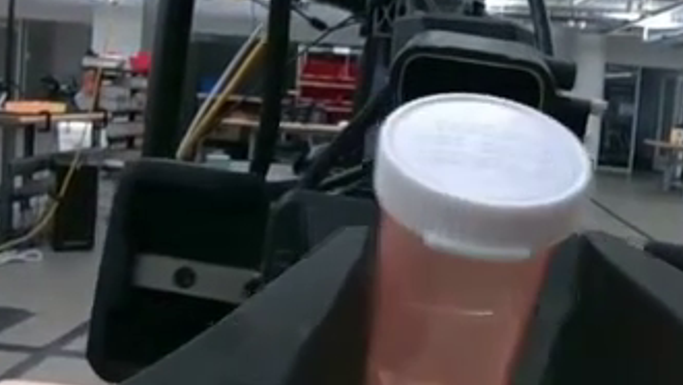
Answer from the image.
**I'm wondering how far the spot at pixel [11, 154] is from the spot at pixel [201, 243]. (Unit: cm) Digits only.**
435.6

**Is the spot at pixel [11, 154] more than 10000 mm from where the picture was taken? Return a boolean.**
false

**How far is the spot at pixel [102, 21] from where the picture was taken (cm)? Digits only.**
517.8

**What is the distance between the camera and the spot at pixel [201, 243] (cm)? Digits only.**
19.5

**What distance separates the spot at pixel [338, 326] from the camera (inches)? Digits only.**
3.2

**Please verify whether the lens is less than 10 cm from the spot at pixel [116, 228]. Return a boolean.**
false

